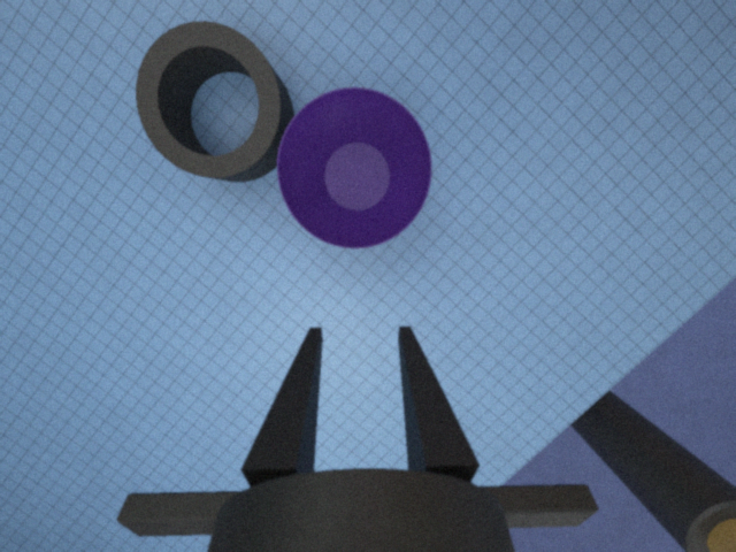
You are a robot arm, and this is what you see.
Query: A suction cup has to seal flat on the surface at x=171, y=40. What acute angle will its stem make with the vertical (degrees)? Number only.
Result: 0
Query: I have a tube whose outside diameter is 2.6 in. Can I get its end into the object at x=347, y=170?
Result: Yep.
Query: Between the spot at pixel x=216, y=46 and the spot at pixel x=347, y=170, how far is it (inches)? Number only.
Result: 5.1
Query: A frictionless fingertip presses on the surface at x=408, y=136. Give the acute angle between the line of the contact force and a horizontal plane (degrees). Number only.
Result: 30
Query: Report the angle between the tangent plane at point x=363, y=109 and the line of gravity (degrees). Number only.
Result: 31
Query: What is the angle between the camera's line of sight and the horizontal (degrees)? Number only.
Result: 79
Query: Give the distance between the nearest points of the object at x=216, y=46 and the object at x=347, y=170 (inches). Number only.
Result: 0.3
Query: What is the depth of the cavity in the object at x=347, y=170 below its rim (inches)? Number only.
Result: 1.8
